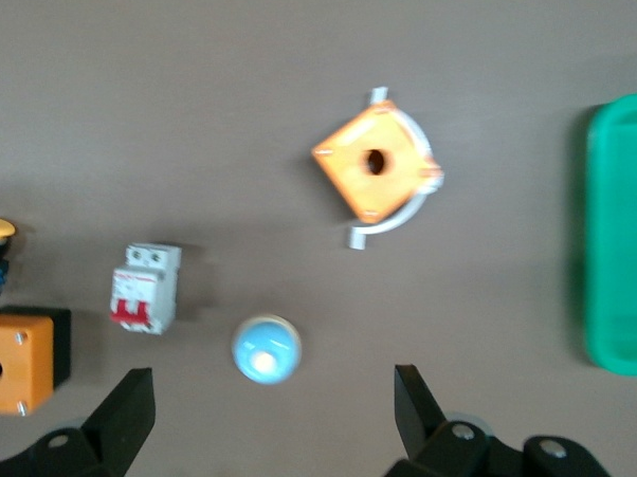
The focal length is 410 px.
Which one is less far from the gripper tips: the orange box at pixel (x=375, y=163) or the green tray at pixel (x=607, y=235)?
The orange box
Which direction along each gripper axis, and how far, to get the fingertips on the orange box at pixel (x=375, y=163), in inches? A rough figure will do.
Right 3in, up 4in, forward 8in
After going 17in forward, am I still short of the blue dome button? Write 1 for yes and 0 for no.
0
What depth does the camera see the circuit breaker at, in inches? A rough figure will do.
14in
